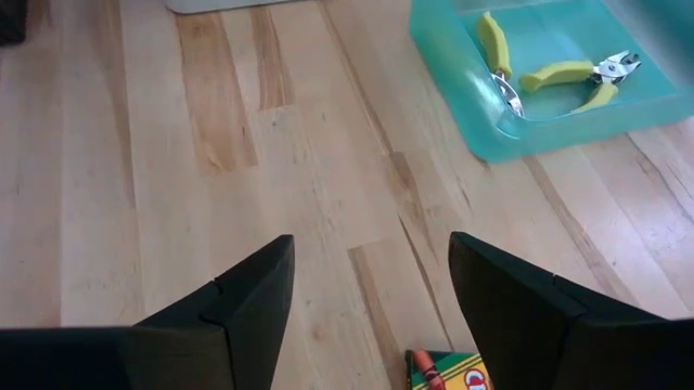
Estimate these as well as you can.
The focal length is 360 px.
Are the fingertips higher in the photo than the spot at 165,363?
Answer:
Yes.
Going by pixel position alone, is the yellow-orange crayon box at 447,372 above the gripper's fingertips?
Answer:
No.
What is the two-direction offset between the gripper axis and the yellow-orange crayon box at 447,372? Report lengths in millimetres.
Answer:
The gripper should go 50 millimetres to the right and 115 millimetres down.
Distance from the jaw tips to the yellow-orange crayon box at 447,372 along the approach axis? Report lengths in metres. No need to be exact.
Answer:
0.06 metres from the fingertips.
